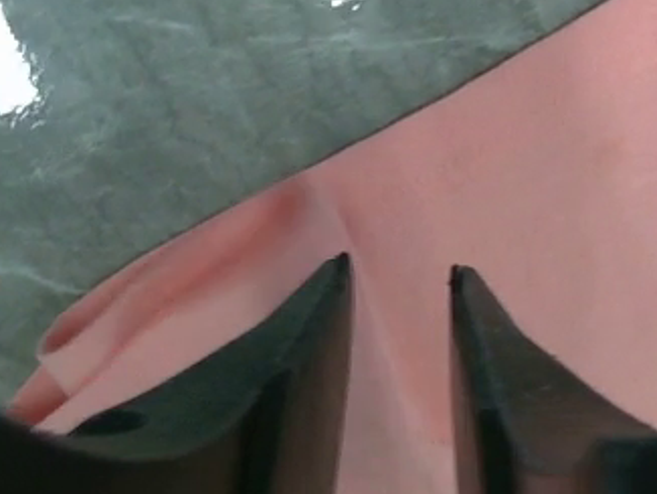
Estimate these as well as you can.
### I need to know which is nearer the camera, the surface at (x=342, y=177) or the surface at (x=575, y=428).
The surface at (x=575, y=428)

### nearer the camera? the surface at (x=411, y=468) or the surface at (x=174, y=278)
The surface at (x=174, y=278)

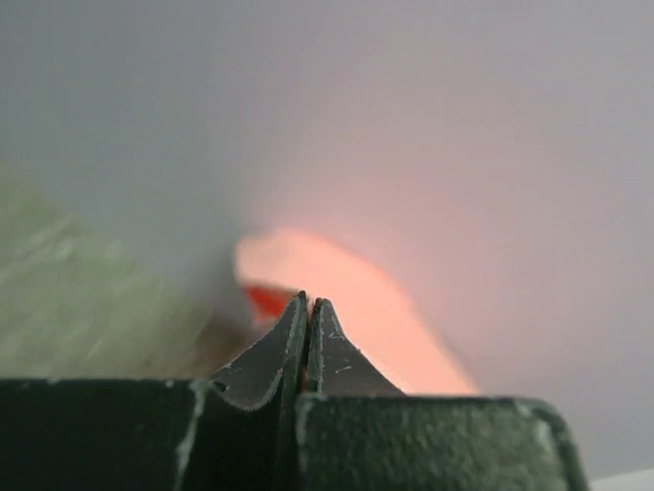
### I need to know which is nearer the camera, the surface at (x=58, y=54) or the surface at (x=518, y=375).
The surface at (x=58, y=54)

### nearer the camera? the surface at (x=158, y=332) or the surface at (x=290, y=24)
The surface at (x=290, y=24)

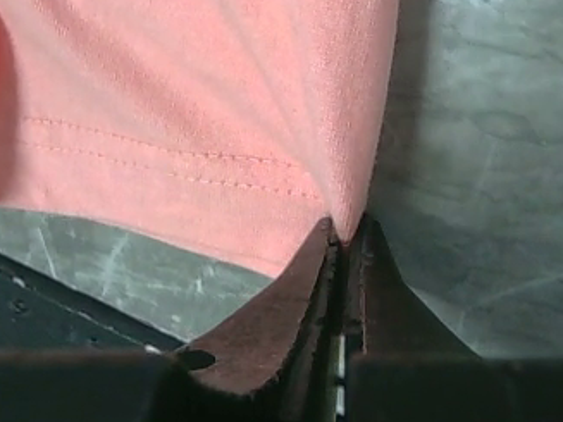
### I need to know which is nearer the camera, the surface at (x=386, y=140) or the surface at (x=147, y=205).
The surface at (x=386, y=140)

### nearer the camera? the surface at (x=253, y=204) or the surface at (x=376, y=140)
The surface at (x=376, y=140)

